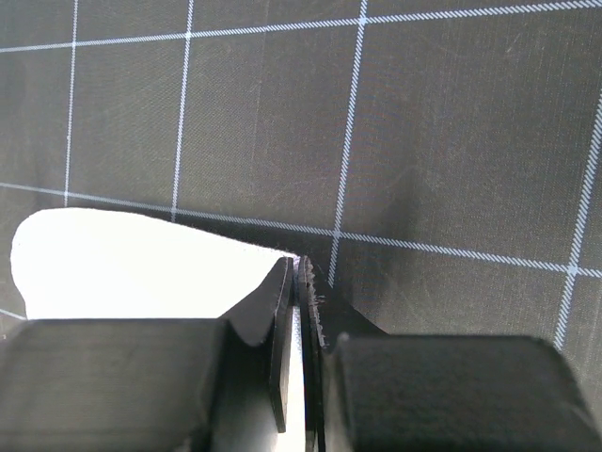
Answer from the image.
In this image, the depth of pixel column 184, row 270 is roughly 21.7 cm.
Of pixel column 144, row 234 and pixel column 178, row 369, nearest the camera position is pixel column 178, row 369.
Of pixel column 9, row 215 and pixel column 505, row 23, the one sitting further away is pixel column 9, row 215.
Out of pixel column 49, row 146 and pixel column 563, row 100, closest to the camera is pixel column 563, row 100.
